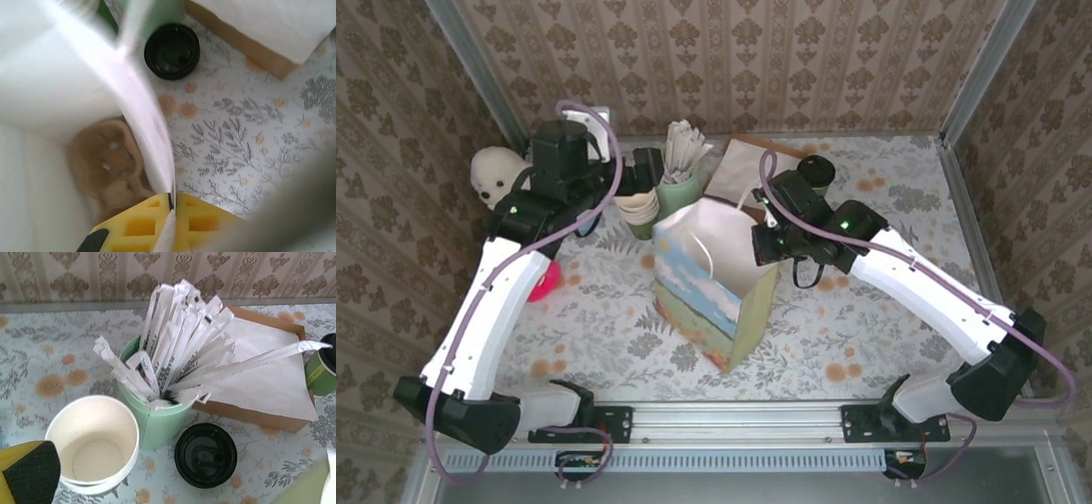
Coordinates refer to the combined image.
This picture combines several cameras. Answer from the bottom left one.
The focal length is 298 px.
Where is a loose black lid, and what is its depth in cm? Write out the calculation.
Location: (206, 455)
Edges: (187, 429), (223, 482)
Size in the image = √((223 − 187)² + (482 − 429)²) = 64 px
True size ≈ 9.0 cm
Depth = focal length × true size ÷ size in the image = 298 × 9.0 ÷ 64 = 41.9 cm
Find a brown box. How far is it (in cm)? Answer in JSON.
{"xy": [255, 412], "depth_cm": 46.5}
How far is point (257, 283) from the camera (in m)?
0.68
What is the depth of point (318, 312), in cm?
72.1
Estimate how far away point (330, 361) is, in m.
0.48
